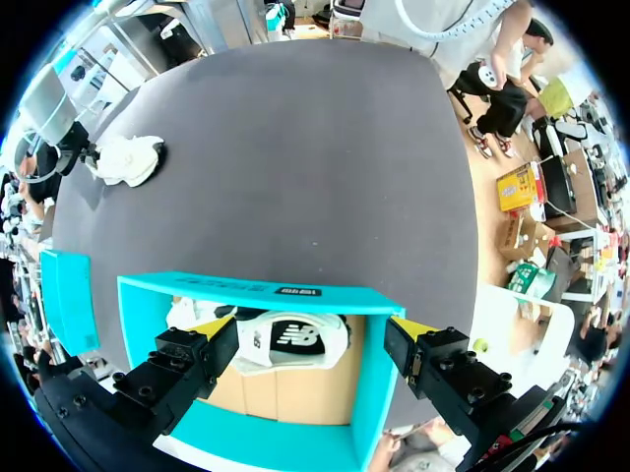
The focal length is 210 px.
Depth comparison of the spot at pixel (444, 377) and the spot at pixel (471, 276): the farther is the spot at pixel (471, 276).
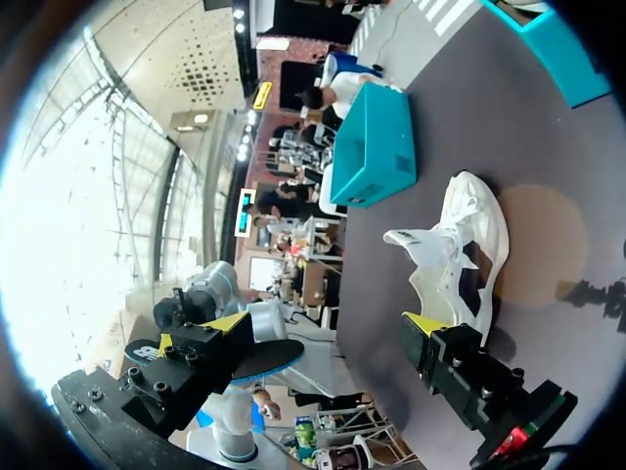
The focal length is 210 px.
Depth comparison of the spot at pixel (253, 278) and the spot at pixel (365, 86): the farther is the spot at pixel (253, 278).
